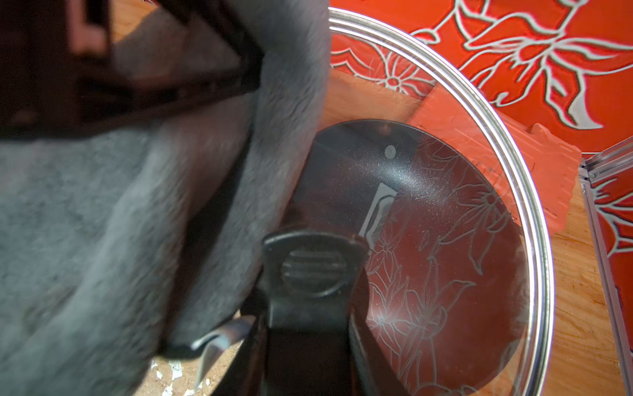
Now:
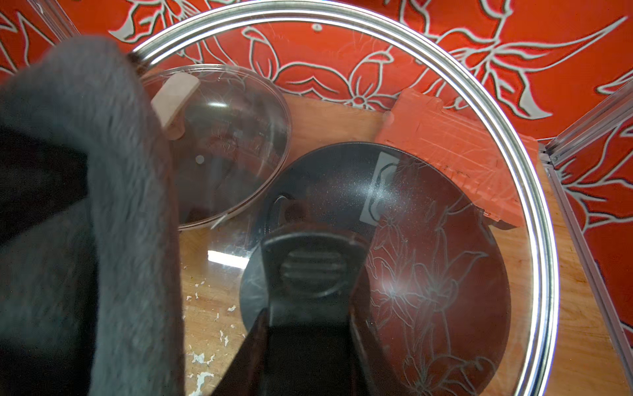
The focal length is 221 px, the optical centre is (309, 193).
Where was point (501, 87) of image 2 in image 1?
[553, 88]
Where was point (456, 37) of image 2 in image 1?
[515, 23]
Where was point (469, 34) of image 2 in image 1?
[531, 21]
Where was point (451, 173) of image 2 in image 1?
[483, 169]
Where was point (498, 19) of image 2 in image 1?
[569, 7]
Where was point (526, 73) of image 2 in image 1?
[585, 76]
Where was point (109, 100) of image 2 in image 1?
moved
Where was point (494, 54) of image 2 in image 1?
[553, 49]
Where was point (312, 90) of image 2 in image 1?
[345, 63]
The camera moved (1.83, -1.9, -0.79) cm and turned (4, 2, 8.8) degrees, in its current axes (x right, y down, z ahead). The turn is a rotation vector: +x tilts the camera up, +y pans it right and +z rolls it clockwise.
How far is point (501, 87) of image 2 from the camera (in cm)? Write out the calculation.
Same point in image 1: (553, 88)
Lens distortion: small, but non-square pixels can throw off triangulation
Depth: about 47.2 cm
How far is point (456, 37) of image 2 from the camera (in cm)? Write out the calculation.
Same point in image 1: (515, 23)
Lens distortion: small, but non-square pixels can throw off triangulation
Depth: about 42.9 cm
